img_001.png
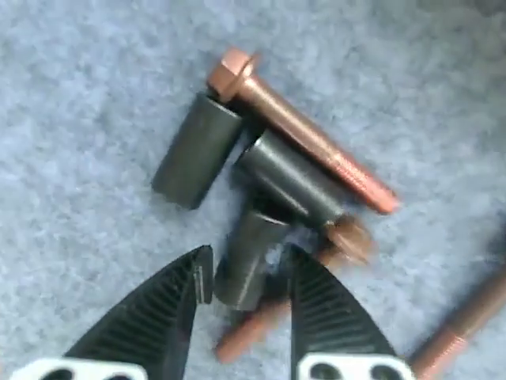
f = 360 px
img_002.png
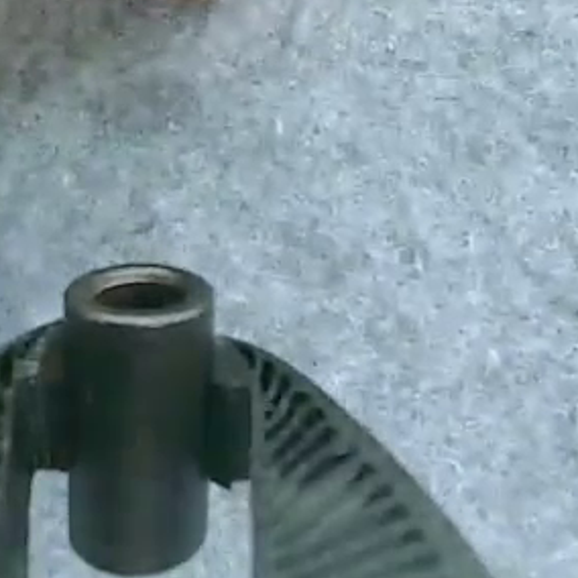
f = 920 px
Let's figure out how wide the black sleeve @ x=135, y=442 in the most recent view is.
2.0 cm
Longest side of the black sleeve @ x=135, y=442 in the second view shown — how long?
3.9 cm
